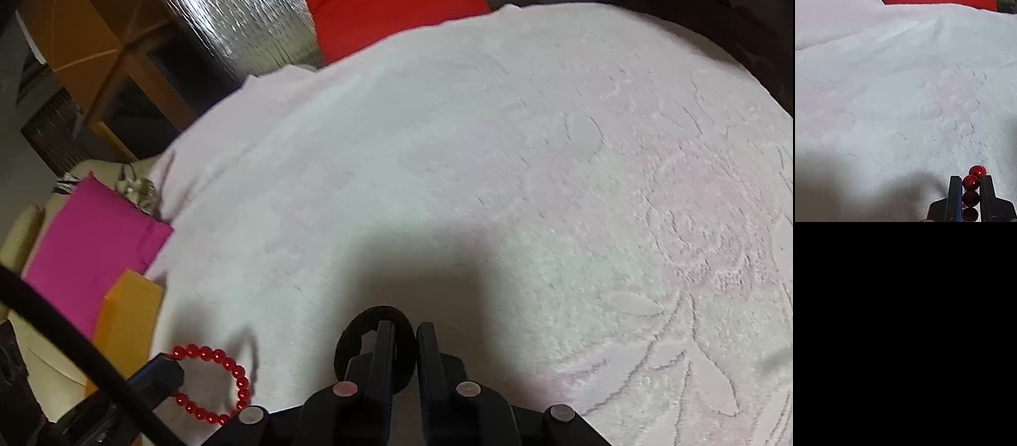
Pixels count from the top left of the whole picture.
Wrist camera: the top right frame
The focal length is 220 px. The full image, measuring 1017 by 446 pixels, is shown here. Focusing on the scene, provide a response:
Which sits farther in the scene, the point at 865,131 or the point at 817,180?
the point at 865,131

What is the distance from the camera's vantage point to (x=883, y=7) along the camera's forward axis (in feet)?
1.66

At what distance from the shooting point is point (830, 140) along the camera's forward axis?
0.23 meters

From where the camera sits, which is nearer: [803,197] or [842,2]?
[803,197]

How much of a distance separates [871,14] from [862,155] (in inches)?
14.60

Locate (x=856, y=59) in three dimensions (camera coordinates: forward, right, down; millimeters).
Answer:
(360, -85, -85)

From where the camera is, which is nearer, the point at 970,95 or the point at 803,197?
the point at 803,197

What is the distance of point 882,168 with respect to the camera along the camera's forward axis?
206 mm

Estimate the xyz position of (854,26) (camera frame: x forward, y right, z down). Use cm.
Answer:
(45.4, -12.1, -18.2)

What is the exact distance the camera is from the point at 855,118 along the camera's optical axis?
0.837ft

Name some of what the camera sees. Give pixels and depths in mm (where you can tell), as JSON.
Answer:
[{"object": "white embossed cloth", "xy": [931, 94], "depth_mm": 280}, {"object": "red bead bracelet", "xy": [971, 199]}]

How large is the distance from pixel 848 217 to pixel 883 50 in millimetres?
283

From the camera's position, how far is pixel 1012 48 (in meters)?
0.39

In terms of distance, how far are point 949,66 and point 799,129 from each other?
22.8 centimetres

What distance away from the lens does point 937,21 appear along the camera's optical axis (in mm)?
488

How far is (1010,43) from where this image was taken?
409 millimetres

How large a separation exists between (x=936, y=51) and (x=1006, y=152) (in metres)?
0.22

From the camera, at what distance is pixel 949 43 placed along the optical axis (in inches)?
15.54
